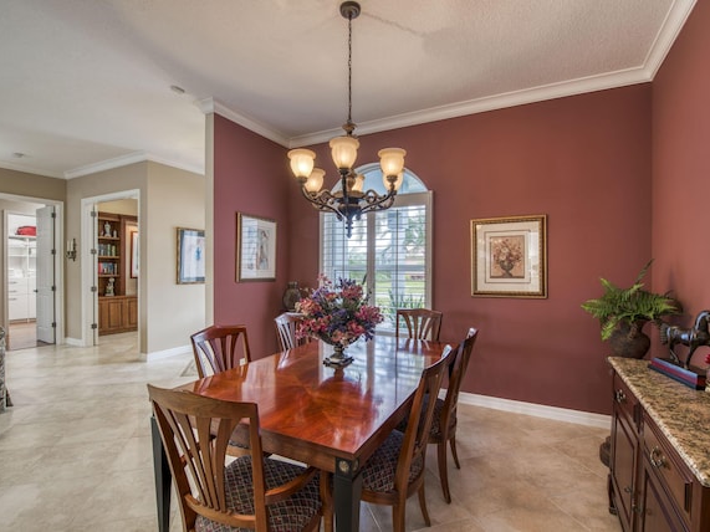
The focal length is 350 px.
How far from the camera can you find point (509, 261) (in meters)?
3.33

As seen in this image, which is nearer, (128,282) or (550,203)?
(550,203)

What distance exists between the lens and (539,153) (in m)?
3.23

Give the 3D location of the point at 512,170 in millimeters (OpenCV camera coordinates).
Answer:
(1501, -906, 3315)

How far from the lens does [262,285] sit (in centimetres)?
403

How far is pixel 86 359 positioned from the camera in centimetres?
501

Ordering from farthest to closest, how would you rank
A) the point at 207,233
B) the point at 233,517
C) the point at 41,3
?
1. the point at 207,233
2. the point at 41,3
3. the point at 233,517

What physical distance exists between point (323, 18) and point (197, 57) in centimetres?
111

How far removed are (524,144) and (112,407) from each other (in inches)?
185

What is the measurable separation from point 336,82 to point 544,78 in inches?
71.4

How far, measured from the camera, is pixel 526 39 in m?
2.51

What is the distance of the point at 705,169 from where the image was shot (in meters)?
1.97

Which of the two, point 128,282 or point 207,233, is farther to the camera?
point 128,282

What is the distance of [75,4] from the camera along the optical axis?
7.02 feet

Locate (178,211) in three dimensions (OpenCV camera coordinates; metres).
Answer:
(-2.77, -0.85, 5.40)

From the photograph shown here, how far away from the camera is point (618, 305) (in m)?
2.31

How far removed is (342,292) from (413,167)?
7.17 ft

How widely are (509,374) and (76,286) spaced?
265 inches

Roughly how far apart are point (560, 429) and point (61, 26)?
4842 millimetres

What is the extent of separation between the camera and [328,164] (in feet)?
13.8

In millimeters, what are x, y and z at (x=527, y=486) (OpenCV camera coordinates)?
(1087, 1389, 2194)

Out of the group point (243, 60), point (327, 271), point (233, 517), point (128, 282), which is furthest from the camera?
point (128, 282)

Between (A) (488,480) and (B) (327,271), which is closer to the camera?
(A) (488,480)
